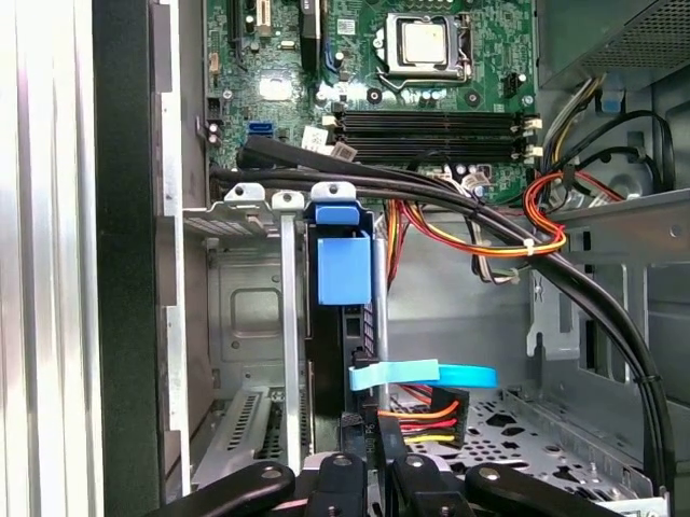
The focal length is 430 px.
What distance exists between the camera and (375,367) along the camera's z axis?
0.535ft

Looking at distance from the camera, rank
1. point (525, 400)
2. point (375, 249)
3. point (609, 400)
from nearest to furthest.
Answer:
point (375, 249) → point (609, 400) → point (525, 400)

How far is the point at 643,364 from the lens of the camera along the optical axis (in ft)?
0.68

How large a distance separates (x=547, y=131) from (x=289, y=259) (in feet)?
0.88

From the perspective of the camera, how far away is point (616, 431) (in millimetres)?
253

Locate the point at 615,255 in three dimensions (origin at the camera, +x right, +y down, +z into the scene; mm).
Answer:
(159, -5, 249)

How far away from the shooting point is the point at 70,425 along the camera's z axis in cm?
30.9

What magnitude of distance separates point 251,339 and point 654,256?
0.26 meters

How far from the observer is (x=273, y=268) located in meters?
0.32

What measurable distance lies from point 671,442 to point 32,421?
1.299 feet

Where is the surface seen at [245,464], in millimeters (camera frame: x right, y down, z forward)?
(-45, 90, 191)

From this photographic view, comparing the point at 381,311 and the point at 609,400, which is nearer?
the point at 381,311

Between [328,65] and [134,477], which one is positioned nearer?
[134,477]

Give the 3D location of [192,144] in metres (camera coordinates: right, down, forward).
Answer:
(-0.097, -0.075, 0.268)

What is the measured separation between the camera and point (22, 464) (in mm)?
305

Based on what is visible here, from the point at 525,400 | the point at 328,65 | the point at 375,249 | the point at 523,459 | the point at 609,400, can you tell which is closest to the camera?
the point at 375,249

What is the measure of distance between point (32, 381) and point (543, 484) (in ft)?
1.14

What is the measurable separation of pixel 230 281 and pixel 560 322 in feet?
0.77

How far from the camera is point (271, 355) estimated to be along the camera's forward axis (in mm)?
318

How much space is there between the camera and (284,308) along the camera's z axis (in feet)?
0.56

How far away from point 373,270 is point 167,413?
3.72 inches

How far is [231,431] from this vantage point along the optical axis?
0.23 meters

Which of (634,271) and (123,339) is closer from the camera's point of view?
(123,339)
